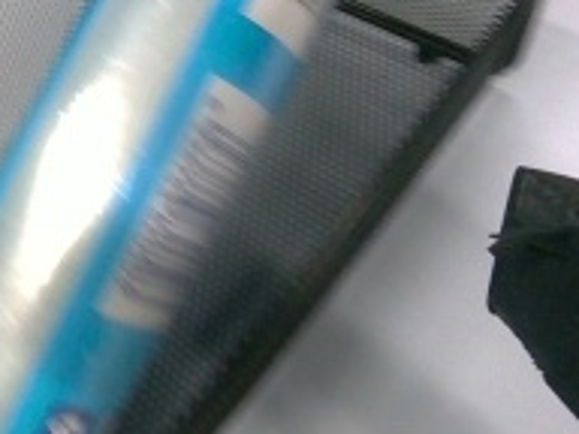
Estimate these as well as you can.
**Question:** Next, the distance between the roll at (188, 113) and pixel (215, 269).
**Answer:** About 10.3 cm

**Question:** Hey, which is nearer the camera, pixel (378, 323) or the roll at (188, 113)?
**Answer:** The roll at (188, 113)

**Question:** Okay, how far behind pixel (577, 200) does pixel (263, 245) sit?
**Answer:** About 15.4 cm

**Question:** what is distance between pixel (378, 323) and pixel (577, 200)
**Answer:** About 14.6 cm

**Question:** How much deeper does pixel (215, 269) sit in the image than pixel (200, 88)?
**Answer:** About 9.3 cm

**Question:** Give me the range from the camera to pixel (188, 134).
**Answer:** About 14.8 cm

**Question:** Guess how far pixel (155, 143) is from the lens.
**Answer:** About 14.5 cm

**Question:** What is the direct line distance between pixel (188, 134) and pixel (200, 88)?
**Answer:** About 1.1 cm

